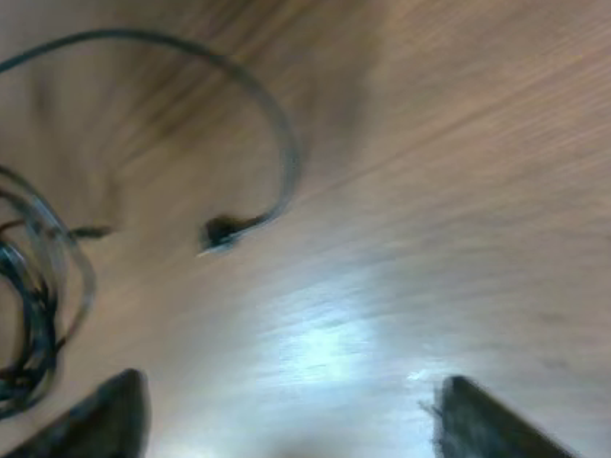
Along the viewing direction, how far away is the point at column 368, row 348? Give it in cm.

25 cm, roughly.

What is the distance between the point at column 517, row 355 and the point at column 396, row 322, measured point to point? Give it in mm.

Close to 56 mm.

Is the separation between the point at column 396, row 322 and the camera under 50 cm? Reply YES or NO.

YES

